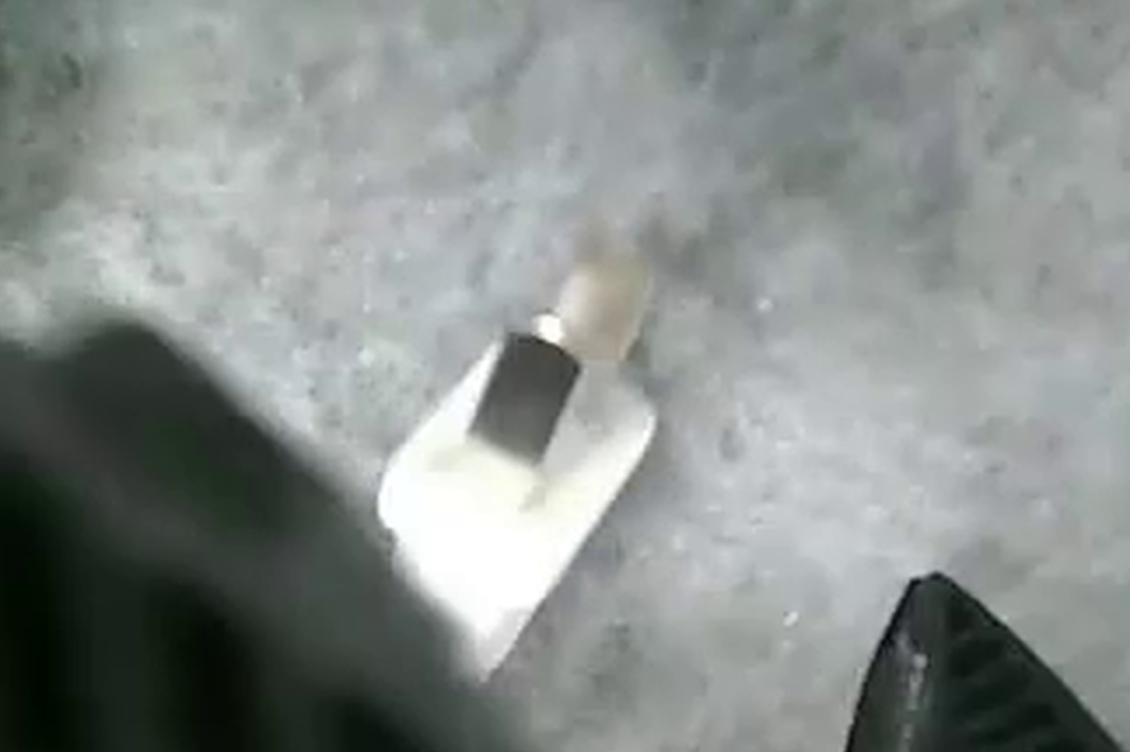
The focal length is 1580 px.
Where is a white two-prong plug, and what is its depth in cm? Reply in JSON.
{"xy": [512, 473], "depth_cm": 13.5}
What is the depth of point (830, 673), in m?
0.151
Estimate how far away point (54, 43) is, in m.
0.126
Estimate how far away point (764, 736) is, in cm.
15.6
